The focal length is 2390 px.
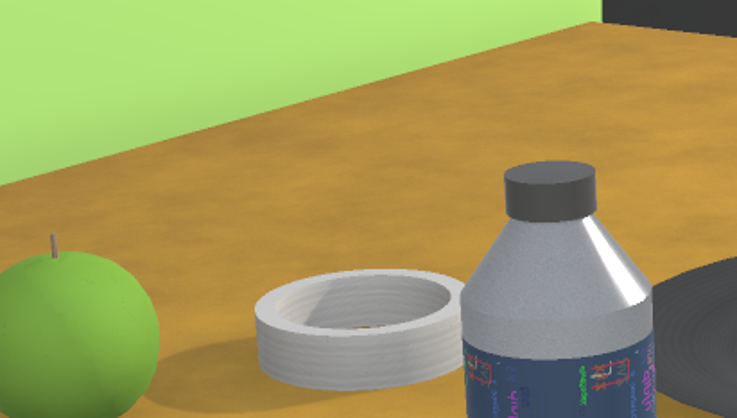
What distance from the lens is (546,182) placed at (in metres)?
0.776

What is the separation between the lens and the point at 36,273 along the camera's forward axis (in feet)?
3.100

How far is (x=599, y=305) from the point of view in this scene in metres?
0.772

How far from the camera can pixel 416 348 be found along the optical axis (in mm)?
993

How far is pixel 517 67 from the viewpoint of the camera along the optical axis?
158.2cm

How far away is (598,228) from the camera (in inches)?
30.96

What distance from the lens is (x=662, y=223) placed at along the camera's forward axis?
1202 mm

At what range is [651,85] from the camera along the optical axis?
1503 mm

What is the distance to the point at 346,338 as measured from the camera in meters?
0.987
